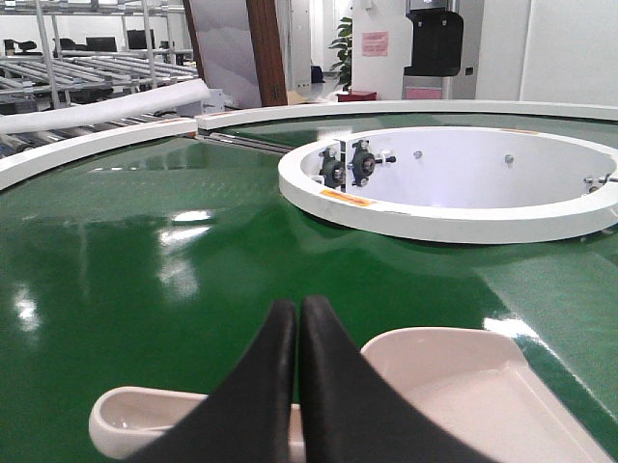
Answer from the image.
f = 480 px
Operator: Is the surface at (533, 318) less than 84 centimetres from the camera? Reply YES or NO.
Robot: YES
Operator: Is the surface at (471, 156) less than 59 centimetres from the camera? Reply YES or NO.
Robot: NO
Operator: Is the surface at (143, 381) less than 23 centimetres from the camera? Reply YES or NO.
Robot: NO
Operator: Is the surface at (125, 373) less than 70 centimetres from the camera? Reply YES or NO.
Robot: YES
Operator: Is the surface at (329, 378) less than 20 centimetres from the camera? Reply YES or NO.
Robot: YES
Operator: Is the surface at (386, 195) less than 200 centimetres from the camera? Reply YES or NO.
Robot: YES
